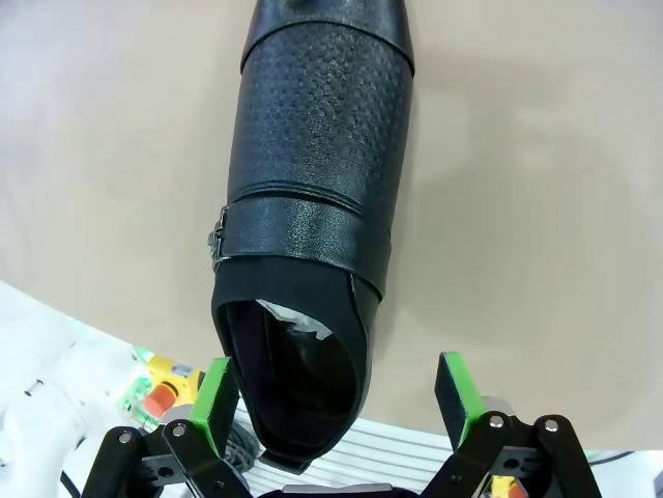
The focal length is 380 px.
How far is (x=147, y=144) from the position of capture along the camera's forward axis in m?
0.230

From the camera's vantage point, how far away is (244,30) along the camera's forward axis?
0.602 ft

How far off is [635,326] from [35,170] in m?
0.507

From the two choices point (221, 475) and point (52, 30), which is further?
point (52, 30)

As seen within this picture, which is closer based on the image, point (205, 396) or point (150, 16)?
point (205, 396)

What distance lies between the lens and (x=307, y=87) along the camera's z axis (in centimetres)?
13.4

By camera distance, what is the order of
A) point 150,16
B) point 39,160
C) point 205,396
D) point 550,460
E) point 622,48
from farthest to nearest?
point 39,160 > point 150,16 > point 622,48 > point 205,396 > point 550,460

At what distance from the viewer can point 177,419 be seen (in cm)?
9.8

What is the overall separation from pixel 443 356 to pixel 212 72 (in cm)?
19.6

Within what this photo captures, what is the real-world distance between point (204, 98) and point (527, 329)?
245 mm

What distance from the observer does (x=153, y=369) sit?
0.466 metres

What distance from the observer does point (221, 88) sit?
0.661 feet

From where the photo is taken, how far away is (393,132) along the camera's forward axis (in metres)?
0.145

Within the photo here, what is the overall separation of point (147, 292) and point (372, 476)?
441mm

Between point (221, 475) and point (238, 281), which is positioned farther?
point (238, 281)

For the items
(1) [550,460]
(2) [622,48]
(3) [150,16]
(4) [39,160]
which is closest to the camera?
(1) [550,460]

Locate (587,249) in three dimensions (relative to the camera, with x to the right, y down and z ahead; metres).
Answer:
(0.147, -0.004, 0.181)

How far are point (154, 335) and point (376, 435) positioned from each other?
322 mm

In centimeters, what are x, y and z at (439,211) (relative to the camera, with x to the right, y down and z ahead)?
(5.9, -2.5, 19.8)

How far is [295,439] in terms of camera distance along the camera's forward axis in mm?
160

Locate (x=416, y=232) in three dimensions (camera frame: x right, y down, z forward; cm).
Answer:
(4.8, -1.3, 20.7)

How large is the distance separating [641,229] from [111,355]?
63.6 cm

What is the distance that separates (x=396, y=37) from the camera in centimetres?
13.7
